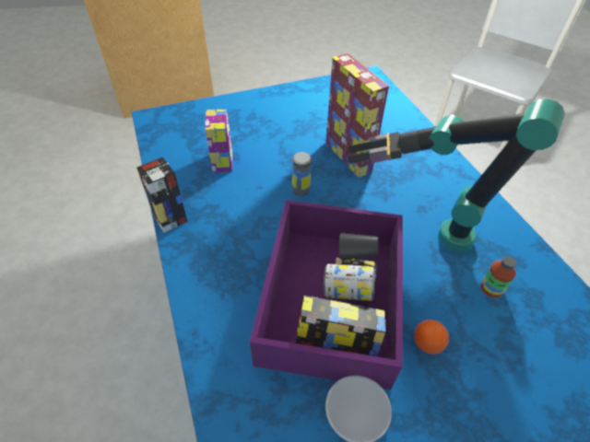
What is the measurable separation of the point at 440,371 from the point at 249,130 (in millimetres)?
982

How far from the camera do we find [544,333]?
3.293ft

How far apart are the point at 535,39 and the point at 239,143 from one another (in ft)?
5.987

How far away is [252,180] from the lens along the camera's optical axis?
133.7 cm

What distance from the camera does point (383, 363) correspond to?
2.717 ft

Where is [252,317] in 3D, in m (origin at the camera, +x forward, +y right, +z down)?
(1.023, -0.102, 0.229)

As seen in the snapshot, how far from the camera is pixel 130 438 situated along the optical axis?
4.930 ft

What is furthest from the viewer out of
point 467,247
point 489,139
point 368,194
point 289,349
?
point 368,194

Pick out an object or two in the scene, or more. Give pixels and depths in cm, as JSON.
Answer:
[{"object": "can", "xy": [348, 282], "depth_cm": 92.9}, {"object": "bowl", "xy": [358, 409], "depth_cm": 88.3}, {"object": "box", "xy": [218, 140], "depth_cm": 126.5}, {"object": "cup", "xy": [358, 246], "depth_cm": 99.0}]

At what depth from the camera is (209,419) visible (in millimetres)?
870

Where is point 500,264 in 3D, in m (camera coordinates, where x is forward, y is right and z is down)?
(1.012, 0.483, 0.103)

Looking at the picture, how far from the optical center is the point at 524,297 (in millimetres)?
1068

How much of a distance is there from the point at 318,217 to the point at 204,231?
12.77 inches

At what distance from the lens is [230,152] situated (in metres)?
1.303

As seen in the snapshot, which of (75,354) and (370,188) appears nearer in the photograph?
(370,188)

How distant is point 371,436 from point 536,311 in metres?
0.526

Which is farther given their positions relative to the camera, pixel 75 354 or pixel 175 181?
pixel 75 354

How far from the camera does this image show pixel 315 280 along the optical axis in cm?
109.1
